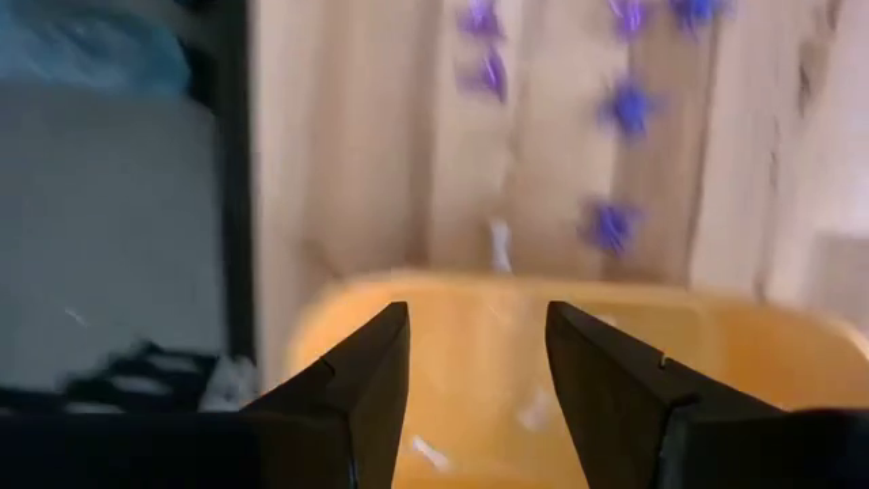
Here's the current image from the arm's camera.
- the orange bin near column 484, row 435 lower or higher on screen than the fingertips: lower
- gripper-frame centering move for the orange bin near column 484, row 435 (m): right: 0.012, down: 0.124
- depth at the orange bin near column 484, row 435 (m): 0.236
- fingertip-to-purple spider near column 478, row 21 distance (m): 0.158
